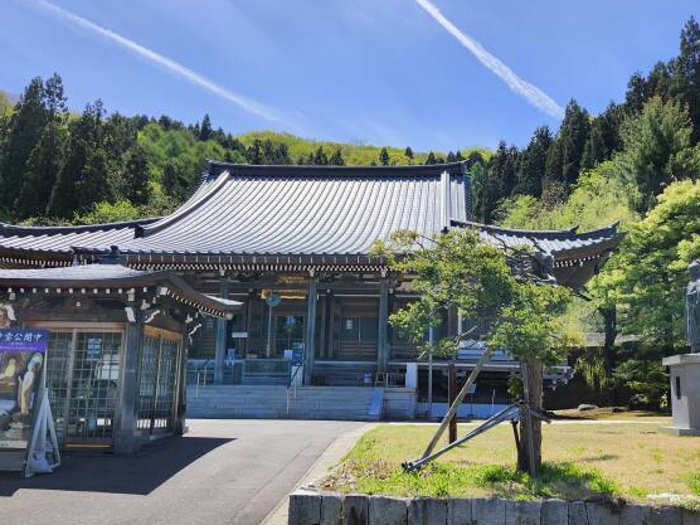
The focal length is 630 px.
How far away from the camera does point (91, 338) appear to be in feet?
36.5

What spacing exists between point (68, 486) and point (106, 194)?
38.7 m

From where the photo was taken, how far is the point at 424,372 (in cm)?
2050

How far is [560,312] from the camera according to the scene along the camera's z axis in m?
7.54

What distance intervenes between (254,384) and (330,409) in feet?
11.3

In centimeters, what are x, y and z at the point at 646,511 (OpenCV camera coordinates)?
(271, 228, 548)

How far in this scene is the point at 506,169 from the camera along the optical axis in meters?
60.7

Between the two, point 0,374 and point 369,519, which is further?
point 0,374

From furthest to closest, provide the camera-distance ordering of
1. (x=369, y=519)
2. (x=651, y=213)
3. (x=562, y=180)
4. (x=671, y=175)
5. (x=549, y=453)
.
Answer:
(x=562, y=180) → (x=671, y=175) → (x=651, y=213) → (x=549, y=453) → (x=369, y=519)

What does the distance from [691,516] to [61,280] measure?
9533 mm

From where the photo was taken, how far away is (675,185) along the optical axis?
2206cm

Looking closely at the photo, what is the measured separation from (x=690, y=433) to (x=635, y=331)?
41.1 feet

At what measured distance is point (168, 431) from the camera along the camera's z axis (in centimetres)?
1231

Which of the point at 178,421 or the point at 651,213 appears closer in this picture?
the point at 178,421

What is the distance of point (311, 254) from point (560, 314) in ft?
39.4

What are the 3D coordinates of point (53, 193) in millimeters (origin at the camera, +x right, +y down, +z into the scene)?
(-19451, -4523, 43019)

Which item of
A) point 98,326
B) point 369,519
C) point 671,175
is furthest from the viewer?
point 671,175

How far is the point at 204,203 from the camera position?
90.4ft

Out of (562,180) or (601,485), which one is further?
(562,180)

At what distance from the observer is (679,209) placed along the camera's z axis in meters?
21.0

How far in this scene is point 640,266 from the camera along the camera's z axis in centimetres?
2104

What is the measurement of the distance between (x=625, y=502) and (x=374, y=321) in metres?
17.3

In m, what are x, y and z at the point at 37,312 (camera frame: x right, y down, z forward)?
(-5.36, 0.88, 11.17)
